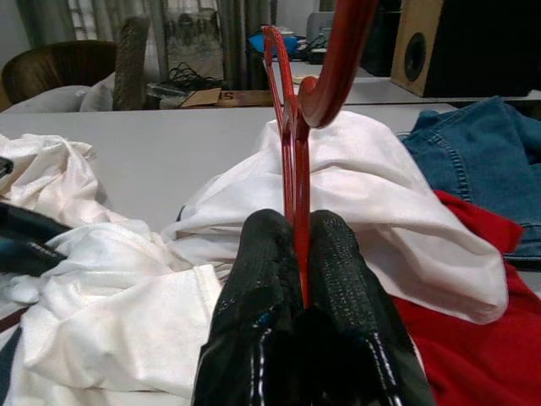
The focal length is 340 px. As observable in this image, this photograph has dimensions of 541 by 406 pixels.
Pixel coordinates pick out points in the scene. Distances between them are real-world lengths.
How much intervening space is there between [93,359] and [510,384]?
0.207 m

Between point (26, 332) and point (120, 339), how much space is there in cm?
5.3

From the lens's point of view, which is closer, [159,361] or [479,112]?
[159,361]

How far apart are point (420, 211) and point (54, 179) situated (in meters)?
0.335

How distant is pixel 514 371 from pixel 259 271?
0.620 feet

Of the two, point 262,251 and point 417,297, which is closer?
point 262,251

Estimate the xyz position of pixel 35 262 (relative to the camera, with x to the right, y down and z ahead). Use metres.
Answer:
(-0.148, 0.040, 0.221)

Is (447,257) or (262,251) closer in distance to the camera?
(262,251)

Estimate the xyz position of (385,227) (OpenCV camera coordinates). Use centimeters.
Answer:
(6.2, 1.4, 18.0)

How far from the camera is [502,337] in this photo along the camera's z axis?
192 millimetres

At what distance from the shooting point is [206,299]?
0.613 feet

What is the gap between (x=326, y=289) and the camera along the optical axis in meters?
0.064

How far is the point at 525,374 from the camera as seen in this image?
0.177 meters

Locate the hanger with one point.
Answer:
[292, 134]

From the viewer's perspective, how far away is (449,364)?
178 mm

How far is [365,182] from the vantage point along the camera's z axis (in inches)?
8.07

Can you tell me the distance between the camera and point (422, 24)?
2.876ft

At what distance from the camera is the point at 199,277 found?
0.192 m
